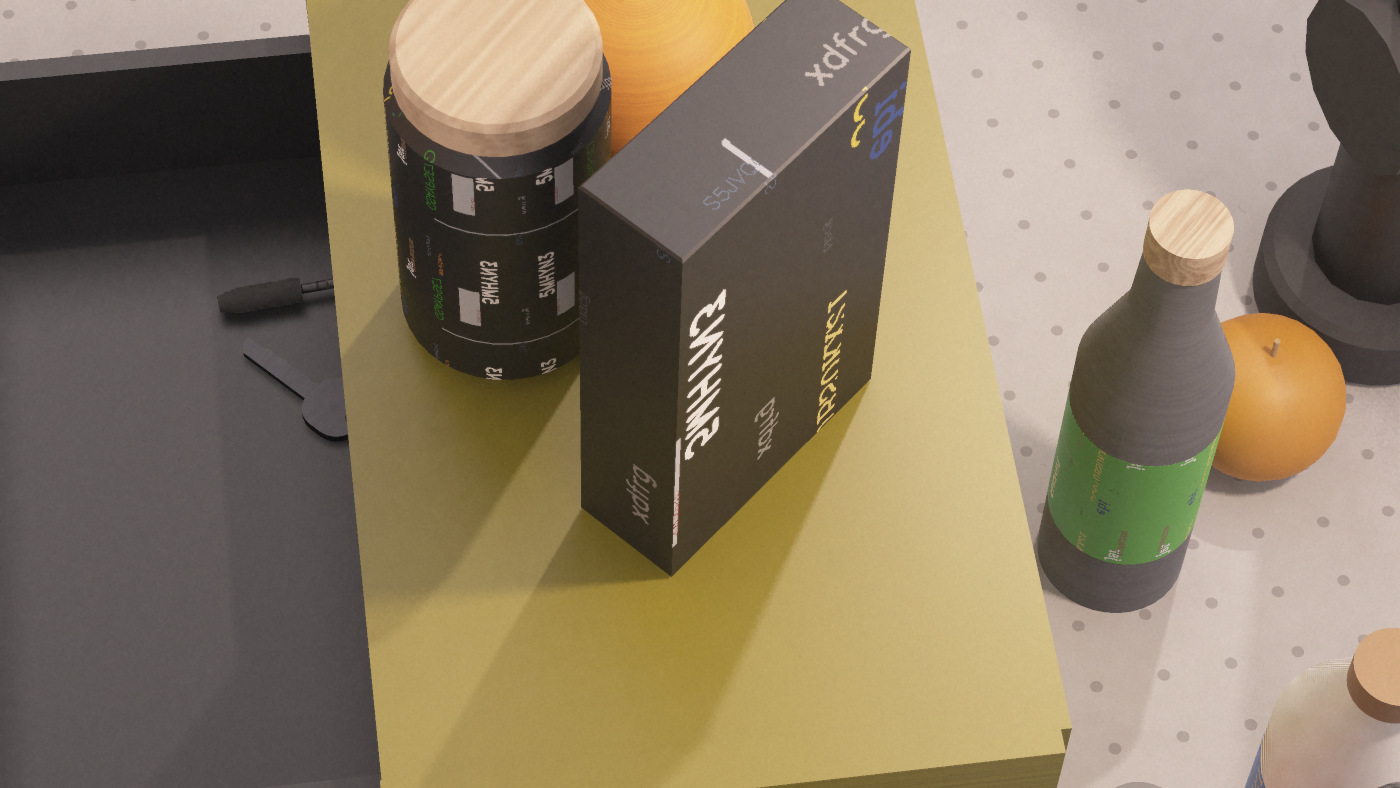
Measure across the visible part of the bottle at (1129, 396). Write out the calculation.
True size ≈ 5.9 cm
Edge pixels: (1070, 383), (1224, 417)
Apparent size = √((1224 − 1070)² + (417 − 383)²) = 158 px
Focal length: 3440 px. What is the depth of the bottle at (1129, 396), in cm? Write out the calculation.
Distance from the camera = focal length × true size / apparent size = 3440 × 5.9 / 158 = 128.5 cm
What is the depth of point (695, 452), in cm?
100.3
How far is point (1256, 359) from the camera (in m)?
1.388
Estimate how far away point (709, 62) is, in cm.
108.2
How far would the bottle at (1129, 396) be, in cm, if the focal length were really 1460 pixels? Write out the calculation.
Distance from the camera = focal length × true size / apparent size = 1460 × 5.9 / 158 = 54.5 cm
